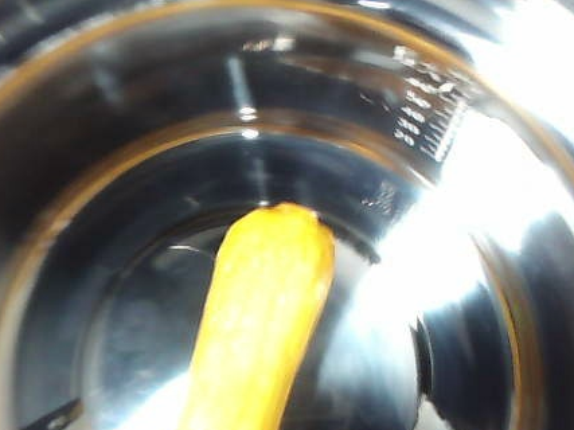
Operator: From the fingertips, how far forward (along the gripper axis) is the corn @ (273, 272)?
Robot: About 0.07 m.
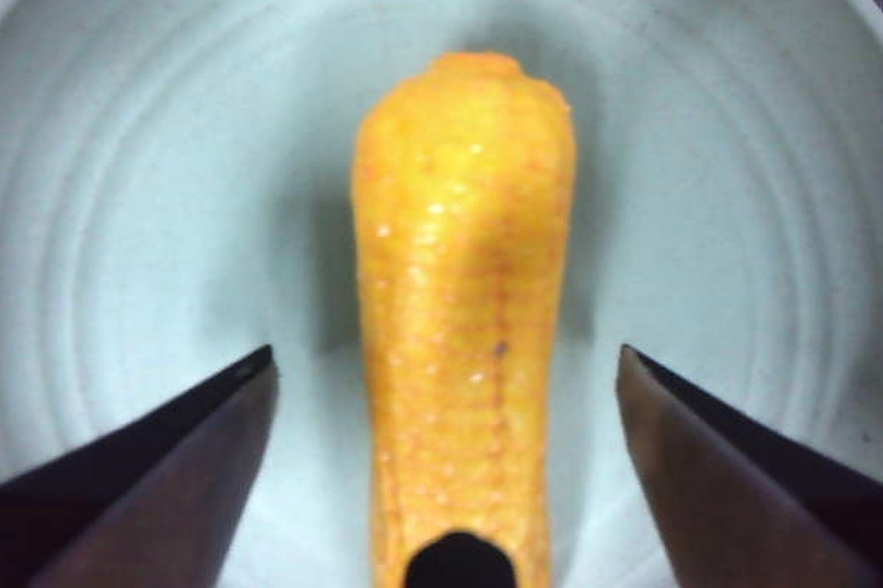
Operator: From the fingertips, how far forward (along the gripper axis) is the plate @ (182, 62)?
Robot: About 0.02 m.
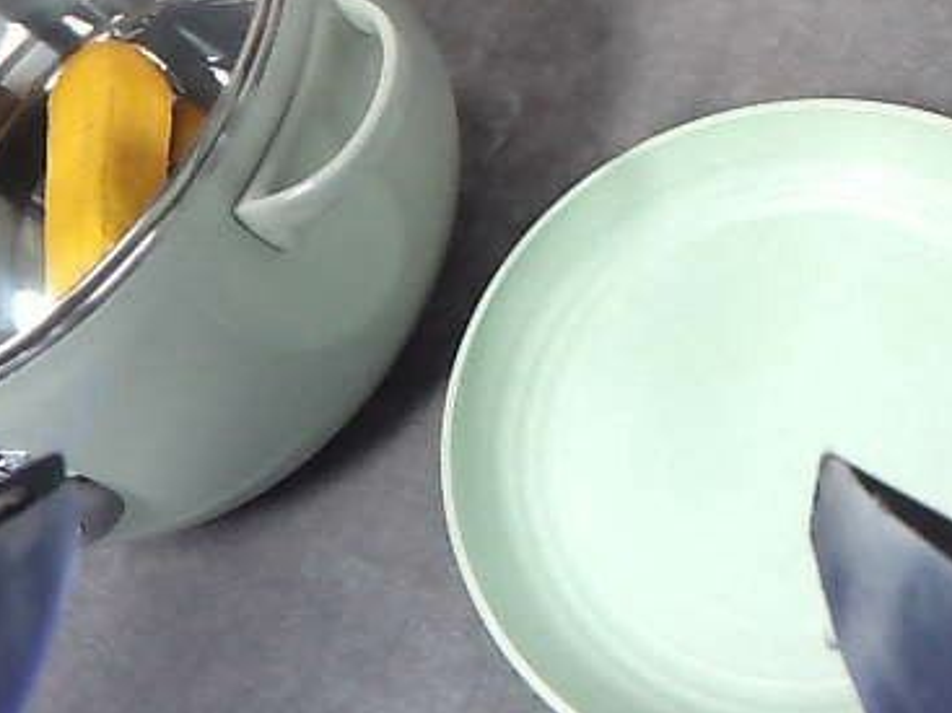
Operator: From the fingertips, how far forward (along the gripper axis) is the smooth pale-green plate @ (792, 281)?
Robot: About 0.22 m.
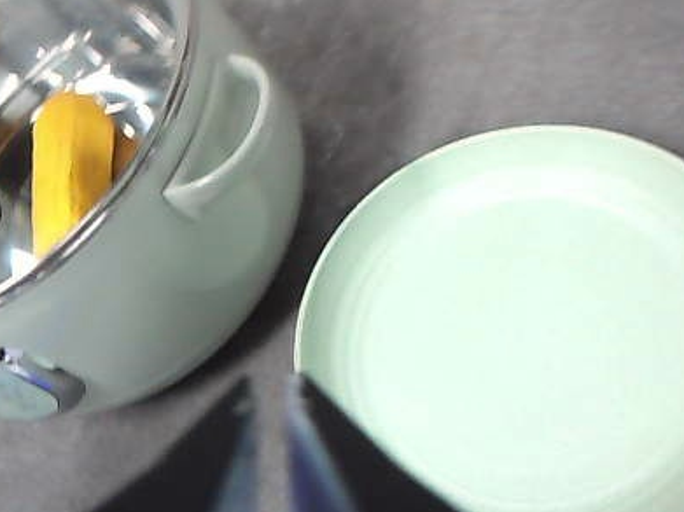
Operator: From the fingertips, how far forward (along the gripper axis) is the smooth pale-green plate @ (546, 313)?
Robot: About 0.20 m.
